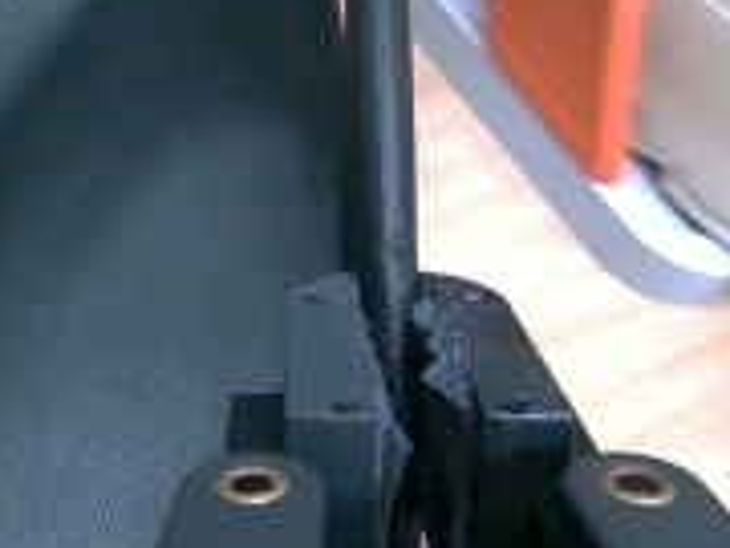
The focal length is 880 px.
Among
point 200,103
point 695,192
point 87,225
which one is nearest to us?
point 87,225

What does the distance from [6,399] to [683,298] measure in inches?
5.40

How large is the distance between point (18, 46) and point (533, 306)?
0.104 meters

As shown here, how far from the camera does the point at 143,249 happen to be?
13.1cm

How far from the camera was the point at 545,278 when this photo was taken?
0.588 feet

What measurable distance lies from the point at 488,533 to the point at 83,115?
0.318 feet

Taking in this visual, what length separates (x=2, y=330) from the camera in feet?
0.374

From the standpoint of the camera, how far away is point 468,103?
19.6 centimetres

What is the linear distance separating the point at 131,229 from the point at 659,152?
10.9 cm

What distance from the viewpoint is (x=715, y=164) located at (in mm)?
175

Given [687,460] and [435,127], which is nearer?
[687,460]

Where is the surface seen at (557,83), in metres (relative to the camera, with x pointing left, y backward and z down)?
(-0.037, -0.177, -0.037)

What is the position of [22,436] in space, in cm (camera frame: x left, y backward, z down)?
(4.3, -10.7, 2.0)

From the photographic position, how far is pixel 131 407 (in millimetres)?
115

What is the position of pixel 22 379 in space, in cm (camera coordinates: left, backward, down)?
(4.5, -11.1, 1.4)

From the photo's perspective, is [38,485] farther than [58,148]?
No

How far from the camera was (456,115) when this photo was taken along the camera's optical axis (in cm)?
19.3

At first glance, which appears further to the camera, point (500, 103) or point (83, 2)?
point (500, 103)

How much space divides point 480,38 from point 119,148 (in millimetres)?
85

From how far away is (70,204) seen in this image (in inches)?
5.11

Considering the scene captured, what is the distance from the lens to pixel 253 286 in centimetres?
13.5

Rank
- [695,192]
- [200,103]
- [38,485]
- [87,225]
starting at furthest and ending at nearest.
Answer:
[695,192] → [200,103] → [87,225] → [38,485]
